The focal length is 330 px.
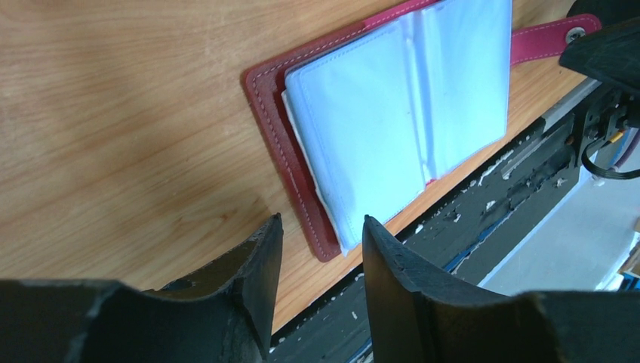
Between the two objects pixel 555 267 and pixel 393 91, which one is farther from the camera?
pixel 555 267

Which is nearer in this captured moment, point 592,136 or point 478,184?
point 478,184

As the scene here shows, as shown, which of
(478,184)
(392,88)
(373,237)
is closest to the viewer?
(373,237)

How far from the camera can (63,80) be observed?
0.304 feet

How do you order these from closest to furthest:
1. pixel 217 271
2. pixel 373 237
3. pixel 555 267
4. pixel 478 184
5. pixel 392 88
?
pixel 217 271 < pixel 373 237 < pixel 392 88 < pixel 478 184 < pixel 555 267

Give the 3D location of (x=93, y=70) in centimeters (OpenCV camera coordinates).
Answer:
(-6.9, -3.4, 9.6)

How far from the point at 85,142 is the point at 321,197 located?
9.1 cm

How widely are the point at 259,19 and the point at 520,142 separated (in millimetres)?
233

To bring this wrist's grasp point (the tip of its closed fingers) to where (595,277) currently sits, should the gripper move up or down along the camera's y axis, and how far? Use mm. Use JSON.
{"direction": "down", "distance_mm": 155}

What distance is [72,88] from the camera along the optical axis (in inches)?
3.71

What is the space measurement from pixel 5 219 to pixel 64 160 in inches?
0.93

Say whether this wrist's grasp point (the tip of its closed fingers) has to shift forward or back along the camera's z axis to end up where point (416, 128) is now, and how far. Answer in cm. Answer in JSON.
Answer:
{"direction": "forward", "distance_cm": 2.2}

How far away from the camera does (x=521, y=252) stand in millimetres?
336

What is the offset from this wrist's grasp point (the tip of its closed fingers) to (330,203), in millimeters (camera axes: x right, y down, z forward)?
(3, -8, 5)

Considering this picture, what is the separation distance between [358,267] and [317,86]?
11.8cm

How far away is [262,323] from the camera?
9.1cm

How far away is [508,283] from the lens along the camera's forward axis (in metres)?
0.349

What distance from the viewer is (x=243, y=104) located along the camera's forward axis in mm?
124

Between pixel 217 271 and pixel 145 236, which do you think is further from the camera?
pixel 145 236

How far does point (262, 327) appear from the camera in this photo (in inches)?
3.57

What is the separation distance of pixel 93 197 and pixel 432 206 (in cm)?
19.0

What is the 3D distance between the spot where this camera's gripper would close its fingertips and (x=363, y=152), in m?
0.038

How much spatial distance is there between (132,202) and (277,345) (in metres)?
0.117

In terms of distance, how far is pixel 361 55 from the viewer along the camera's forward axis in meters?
0.137

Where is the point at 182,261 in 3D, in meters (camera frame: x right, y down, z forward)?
(-0.059, 0.031, 0.133)

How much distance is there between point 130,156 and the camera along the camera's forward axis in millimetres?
109

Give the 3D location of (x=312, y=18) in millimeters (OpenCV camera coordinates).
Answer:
(-5, -65, 127)
